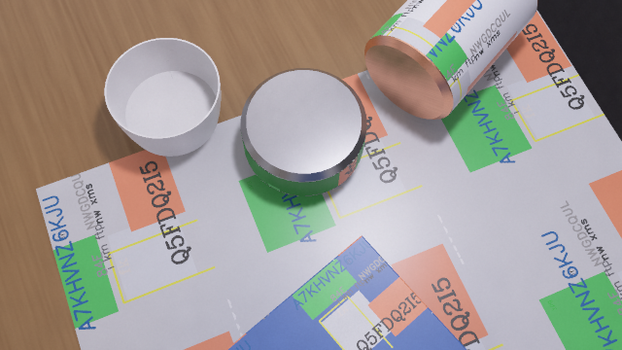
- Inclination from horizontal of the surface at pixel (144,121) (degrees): 0
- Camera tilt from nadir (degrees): 22
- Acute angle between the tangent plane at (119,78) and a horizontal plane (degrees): 85
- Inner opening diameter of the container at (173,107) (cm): 7.4
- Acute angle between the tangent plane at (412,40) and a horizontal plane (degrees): 9
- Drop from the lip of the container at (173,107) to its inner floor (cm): 3.5
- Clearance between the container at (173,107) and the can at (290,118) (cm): 1.6
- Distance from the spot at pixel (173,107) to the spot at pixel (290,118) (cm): 9.2
